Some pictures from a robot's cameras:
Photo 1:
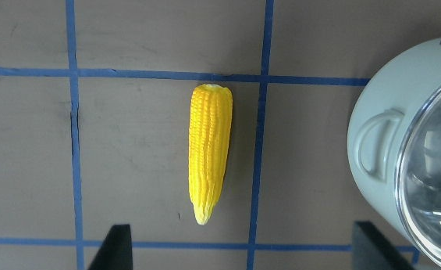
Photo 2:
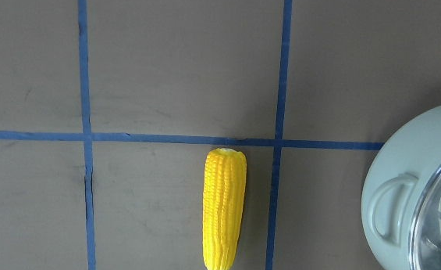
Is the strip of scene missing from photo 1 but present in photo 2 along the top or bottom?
Top.
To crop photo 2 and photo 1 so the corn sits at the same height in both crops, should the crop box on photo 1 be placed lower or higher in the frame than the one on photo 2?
Higher.
